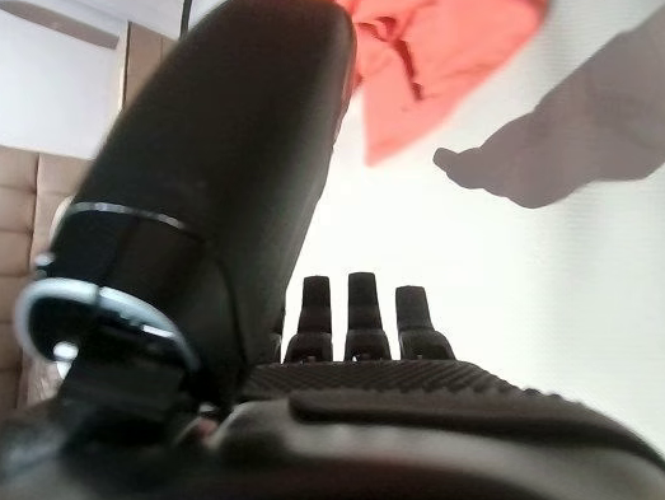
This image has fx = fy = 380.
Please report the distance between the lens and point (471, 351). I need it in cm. approximately 30.2 cm
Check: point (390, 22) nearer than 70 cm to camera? yes
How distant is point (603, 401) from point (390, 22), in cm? approximately 33.4 cm
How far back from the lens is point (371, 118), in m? approximately 0.378 m
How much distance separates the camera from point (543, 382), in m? approximately 0.279 m
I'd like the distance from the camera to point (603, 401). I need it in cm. approximately 26.9 cm
